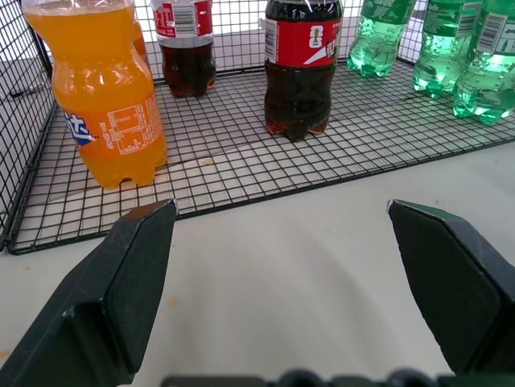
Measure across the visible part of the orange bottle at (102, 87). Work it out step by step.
Physical size ≈ 6.0 cm
Endpoints: (56, 100), (150, 74)
Apparent size = √((150 - 56)² + (100 - 74)²) = 98 px
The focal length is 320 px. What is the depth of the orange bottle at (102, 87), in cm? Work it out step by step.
Depth = focal length × physical size / apparent size = 320 × 6.0 / 98 = 19.6 cm
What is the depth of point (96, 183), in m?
0.25
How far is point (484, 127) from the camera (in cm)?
31.7
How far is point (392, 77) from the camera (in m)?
0.42
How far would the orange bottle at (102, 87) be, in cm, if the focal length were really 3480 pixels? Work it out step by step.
Depth = focal length × physical size / apparent size = 3480 × 6.0 / 98 = 213.1 cm
